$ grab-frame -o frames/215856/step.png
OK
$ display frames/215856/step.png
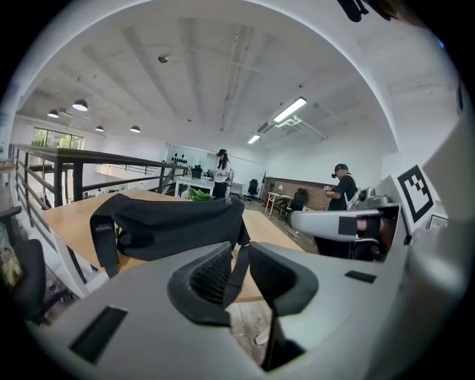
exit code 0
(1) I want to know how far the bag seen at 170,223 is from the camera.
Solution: 0.28 meters.
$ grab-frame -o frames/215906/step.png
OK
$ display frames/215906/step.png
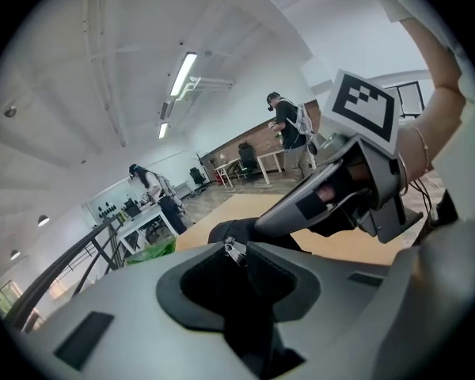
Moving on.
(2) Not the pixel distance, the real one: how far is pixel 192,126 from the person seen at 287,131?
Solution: 4.41 meters.
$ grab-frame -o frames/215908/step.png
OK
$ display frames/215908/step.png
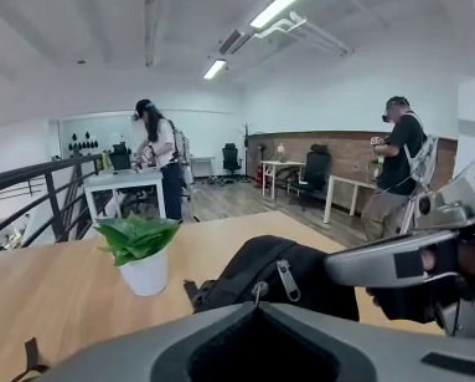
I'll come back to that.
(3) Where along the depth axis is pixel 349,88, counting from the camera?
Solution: 2.59 meters.
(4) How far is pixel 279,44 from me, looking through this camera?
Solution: 3.30 meters.
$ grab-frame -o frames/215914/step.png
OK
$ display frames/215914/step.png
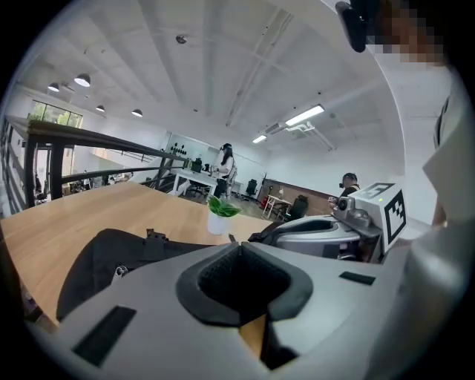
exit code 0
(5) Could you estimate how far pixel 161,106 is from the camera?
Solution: 4.27 meters.
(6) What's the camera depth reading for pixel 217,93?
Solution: 3.25 meters.
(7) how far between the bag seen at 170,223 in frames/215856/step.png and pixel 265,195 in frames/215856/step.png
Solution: 5.44 meters.
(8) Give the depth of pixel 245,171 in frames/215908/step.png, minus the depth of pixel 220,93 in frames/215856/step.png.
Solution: 2.94 meters.
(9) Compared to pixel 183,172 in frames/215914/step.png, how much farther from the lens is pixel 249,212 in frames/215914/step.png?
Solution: 1.64 meters.
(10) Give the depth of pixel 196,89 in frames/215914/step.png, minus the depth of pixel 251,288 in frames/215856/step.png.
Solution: 2.99 meters.
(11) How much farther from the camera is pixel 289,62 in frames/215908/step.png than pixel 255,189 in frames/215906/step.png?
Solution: 0.78 meters.
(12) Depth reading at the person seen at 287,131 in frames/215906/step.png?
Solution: 1.38 meters.
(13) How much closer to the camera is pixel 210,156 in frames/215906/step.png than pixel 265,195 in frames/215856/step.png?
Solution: 0.75 meters.
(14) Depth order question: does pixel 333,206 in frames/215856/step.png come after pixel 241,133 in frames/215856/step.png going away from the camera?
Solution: No.
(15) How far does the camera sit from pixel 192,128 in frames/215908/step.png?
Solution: 5.41 meters.
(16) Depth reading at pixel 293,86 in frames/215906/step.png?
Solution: 1.80 meters.
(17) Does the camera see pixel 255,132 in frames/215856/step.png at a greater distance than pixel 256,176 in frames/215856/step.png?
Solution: No.
